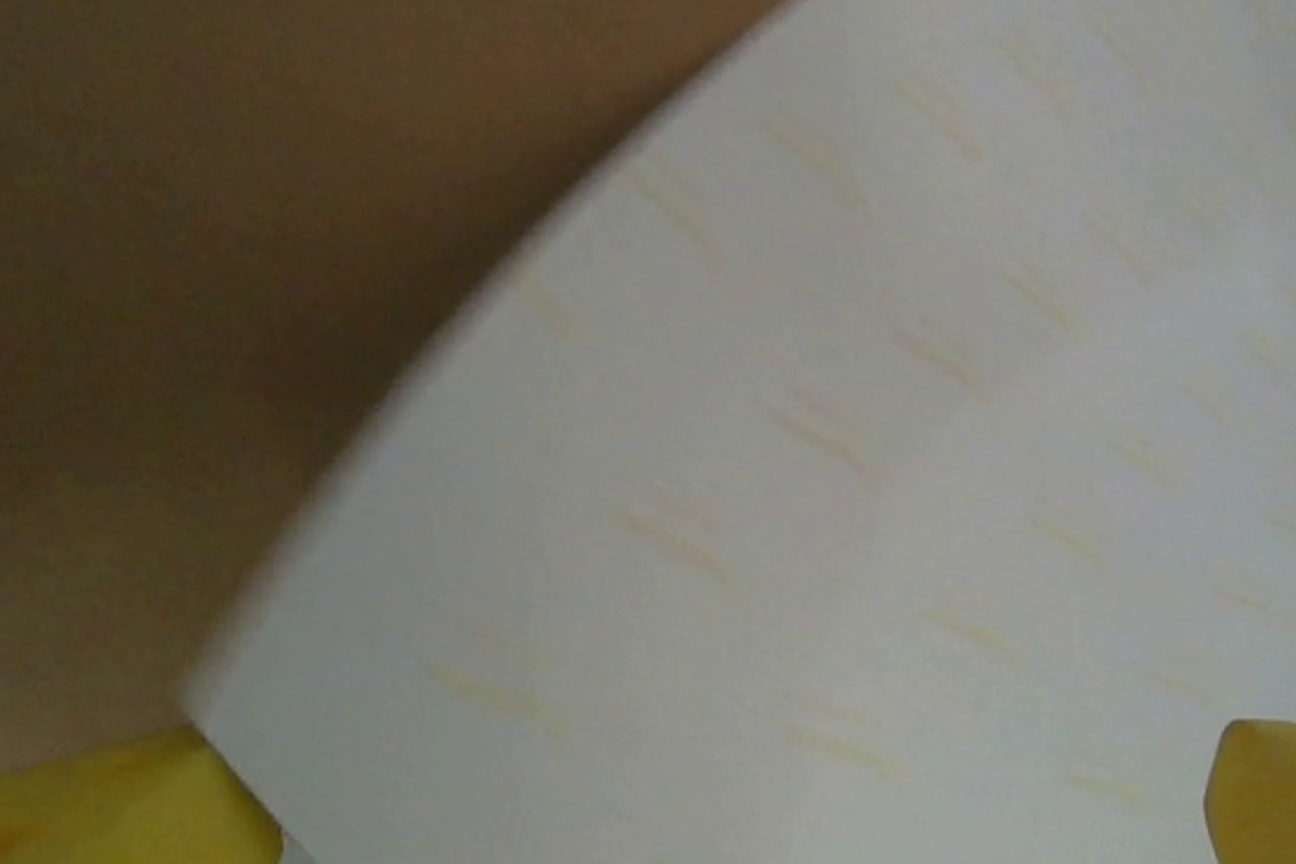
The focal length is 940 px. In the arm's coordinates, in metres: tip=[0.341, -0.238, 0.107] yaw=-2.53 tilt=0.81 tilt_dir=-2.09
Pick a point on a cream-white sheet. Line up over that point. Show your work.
Cream-white sheet: pixel (963, 427)
Going straight down, the gripper lands at: (440, 609)
Offset right in the image ~ 0.143 m
Offset up in the image ~ 0.014 m
Image right, in the arm's axes = (cos(yaw), sin(yaw)) = (cos(-2.53), sin(-2.53)) = (-0.819, -0.574)
Image up, in the arm's axes = (-sin(yaw), cos(yaw)) = (0.574, -0.819)
Move = offset right * image right + offset up * image up = 0.143 * (-0.819, -0.574) + 0.014 * (0.574, -0.819) = (-0.109, -0.094) m
Goal = tip + move = (0.341, -0.238) + (-0.109, -0.094) = (0.232, -0.332) m
Distance to move = sqrt((-0.109)**2 + (-0.094)**2) = 0.144 m
Lined up before the move (within 0.02 m)? 0.144 >= 0.02, so no
